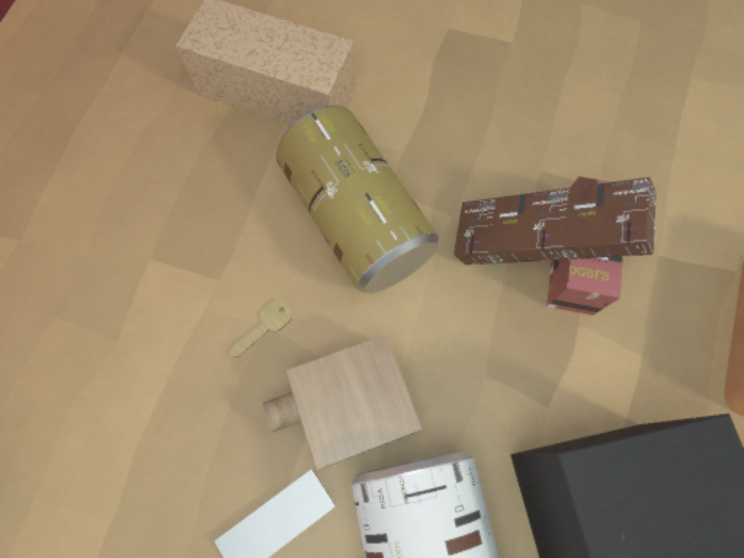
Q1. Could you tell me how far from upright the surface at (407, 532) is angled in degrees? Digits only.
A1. 72

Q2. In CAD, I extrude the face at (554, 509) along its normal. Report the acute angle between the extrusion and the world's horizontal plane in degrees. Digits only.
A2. 0

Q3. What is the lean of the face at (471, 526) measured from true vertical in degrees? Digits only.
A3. 52

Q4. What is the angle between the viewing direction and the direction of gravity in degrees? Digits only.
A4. 18

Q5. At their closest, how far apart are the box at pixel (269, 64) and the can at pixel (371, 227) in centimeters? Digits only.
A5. 0.8

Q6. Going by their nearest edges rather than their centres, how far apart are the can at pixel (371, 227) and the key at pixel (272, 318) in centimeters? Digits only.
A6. 5.1

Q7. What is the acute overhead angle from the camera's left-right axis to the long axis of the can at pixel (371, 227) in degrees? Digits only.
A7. 59

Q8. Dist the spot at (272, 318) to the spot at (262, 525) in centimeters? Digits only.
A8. 13.5

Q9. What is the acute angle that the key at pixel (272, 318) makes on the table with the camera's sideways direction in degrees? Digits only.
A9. 43

